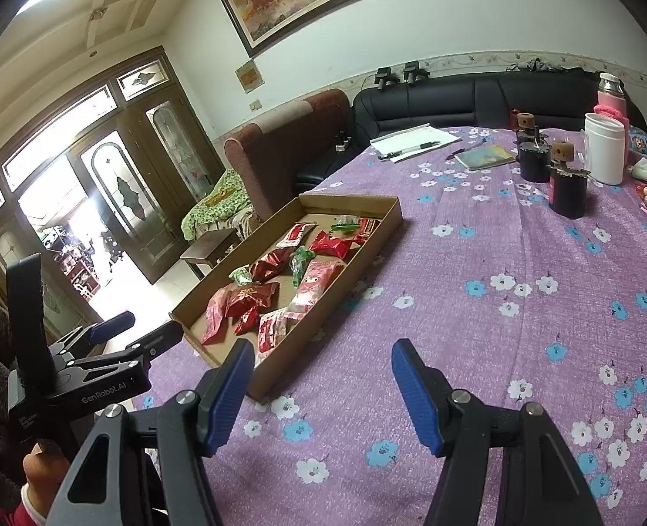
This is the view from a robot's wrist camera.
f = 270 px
Along the viewing axis, the point at (x=187, y=349) lies beyond the point at (x=479, y=344) by 13 centimeters.
From the viewpoint of this photo, the point at (x=392, y=483) is 13 centimeters away.
Of the point at (x=316, y=140) and the point at (x=188, y=102), the more remote from the camera is the point at (x=188, y=102).
Weighing the point at (x=330, y=340) against the point at (x=420, y=362) for camera distance, the nearer is the point at (x=420, y=362).
